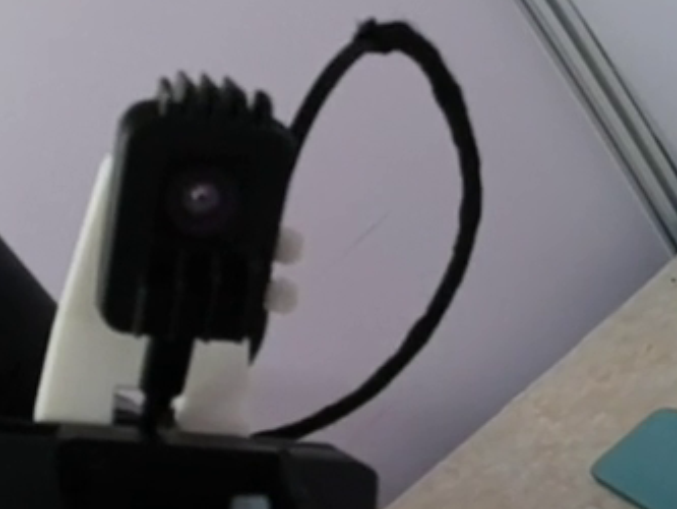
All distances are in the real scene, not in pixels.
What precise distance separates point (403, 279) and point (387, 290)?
1.7cm

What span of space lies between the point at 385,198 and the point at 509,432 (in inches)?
8.57

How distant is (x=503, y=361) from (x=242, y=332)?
2.356 feet

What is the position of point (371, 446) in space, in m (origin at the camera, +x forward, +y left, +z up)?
(0.881, -0.029, -0.164)

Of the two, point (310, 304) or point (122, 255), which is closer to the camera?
point (122, 255)

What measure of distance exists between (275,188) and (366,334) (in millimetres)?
668

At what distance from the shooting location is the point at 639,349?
800mm

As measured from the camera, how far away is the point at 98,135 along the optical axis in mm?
793

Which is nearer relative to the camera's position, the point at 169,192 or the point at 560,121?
the point at 169,192

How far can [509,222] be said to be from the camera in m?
0.908

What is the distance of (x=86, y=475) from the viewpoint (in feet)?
0.679

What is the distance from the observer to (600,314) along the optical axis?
3.093ft

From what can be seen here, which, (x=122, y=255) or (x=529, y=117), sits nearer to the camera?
(x=122, y=255)

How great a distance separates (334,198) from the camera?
856 mm

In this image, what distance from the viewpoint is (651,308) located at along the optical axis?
84.2cm

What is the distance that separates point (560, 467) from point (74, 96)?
45.8cm

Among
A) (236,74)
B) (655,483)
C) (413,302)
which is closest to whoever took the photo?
(655,483)

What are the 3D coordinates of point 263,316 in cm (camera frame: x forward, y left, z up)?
(22.2, 1.6, -1.3)

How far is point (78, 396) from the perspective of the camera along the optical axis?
0.246 m

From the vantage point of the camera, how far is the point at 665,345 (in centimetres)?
78.0

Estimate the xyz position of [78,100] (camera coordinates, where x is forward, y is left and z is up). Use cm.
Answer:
(78.7, 20.1, 12.0)

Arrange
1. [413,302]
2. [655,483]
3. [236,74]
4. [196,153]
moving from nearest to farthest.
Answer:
[196,153]
[655,483]
[236,74]
[413,302]

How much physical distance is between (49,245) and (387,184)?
282 mm
